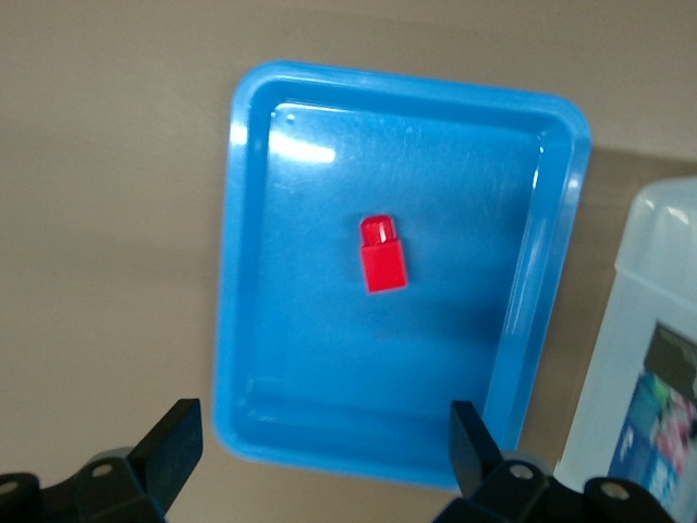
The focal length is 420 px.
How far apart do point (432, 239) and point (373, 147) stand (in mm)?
89

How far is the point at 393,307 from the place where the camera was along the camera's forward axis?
0.364 metres

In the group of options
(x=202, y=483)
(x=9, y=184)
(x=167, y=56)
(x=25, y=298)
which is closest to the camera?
(x=167, y=56)

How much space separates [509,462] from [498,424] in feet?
0.945

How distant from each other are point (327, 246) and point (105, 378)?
0.245 m

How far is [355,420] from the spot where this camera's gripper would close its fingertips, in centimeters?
24.1

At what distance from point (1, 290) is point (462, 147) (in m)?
0.418

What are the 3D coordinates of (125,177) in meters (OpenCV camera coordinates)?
(-0.187, -0.074, 0.347)

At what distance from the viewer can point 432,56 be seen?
31.7cm

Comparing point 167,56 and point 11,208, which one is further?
point 11,208

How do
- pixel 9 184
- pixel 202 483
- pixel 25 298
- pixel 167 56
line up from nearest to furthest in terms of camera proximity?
pixel 167 56
pixel 9 184
pixel 25 298
pixel 202 483

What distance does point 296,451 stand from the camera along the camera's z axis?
37.9cm

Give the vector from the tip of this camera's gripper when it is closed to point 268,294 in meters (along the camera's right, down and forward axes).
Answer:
(-0.062, -0.038, 0.202)

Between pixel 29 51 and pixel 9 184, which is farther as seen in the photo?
pixel 9 184

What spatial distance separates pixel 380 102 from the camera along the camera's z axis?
0.314 meters

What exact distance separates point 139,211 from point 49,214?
0.080 m

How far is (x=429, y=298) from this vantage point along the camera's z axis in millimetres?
361

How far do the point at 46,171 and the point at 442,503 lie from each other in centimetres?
46.6

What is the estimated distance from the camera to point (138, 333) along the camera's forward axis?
37.9cm

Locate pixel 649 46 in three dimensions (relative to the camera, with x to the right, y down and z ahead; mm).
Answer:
(220, -163, 310)

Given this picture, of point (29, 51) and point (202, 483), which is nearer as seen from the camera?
point (29, 51)

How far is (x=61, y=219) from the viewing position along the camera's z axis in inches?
14.07

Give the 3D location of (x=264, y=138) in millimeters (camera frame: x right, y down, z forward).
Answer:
(-69, -100, 330)

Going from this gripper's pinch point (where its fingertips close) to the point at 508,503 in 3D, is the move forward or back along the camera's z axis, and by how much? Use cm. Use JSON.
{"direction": "back", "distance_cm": 7.3}

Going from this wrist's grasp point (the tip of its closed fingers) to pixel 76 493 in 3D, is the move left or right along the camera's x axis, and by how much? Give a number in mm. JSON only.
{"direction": "left", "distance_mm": 53}

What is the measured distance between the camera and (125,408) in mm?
397

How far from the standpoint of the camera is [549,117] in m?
0.301
